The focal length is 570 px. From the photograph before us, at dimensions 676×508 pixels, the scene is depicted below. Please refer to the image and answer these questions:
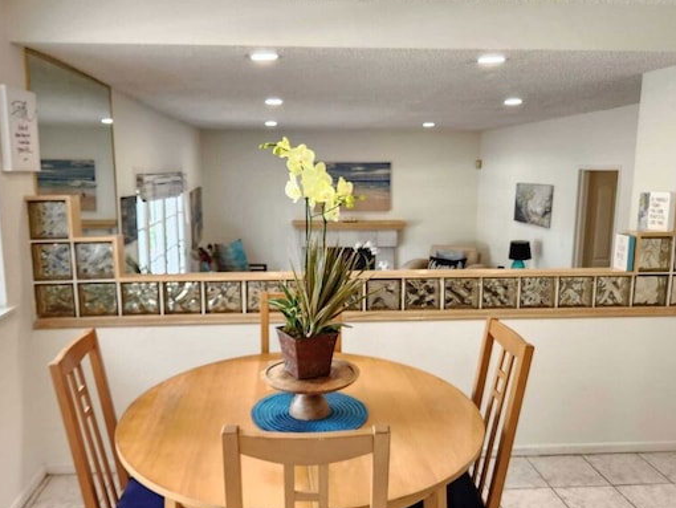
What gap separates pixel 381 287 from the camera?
2.76 metres

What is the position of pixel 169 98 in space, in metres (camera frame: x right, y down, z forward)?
(-1.24, -1.13, 4.18)

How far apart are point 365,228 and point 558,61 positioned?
17.2ft

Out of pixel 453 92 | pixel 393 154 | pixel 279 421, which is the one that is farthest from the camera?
pixel 393 154

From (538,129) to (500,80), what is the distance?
10.1 feet

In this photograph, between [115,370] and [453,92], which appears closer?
[115,370]

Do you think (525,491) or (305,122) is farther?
(305,122)

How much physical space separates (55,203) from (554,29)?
2.33 meters

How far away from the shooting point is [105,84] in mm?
3471

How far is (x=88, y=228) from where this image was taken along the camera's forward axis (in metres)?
3.33

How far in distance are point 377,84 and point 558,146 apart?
297cm

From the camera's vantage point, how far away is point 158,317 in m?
2.67

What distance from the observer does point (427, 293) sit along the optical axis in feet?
9.24

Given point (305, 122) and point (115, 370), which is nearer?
point (115, 370)

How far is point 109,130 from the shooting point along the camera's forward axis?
11.9 ft

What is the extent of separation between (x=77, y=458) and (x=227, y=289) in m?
1.23

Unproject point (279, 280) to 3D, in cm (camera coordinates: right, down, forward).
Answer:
(-28, 13, 268)

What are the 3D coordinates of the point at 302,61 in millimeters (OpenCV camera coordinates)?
(-171, -929, 2780)

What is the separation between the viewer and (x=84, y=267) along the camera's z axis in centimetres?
260

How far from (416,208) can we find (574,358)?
5.36 metres

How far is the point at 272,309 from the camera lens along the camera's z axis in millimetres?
2670

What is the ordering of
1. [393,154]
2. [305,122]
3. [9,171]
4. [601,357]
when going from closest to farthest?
[9,171]
[601,357]
[305,122]
[393,154]

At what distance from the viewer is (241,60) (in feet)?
8.99
